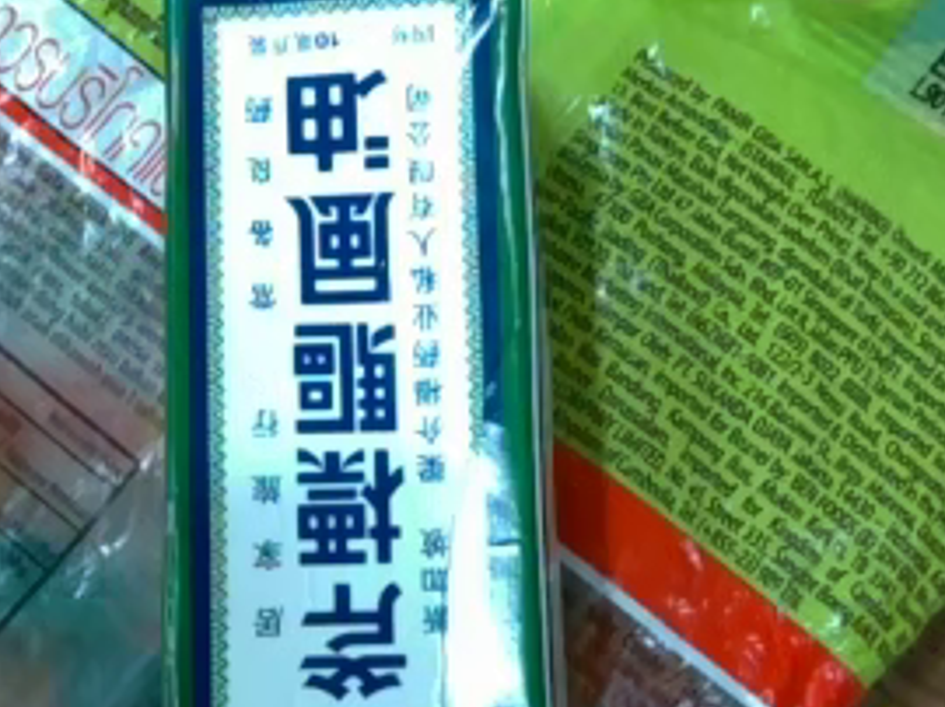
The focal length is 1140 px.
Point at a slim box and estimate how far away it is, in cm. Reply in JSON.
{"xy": [365, 684], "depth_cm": 9.2}
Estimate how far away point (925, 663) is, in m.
0.128
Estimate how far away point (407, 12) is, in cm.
9.8
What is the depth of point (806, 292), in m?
0.115
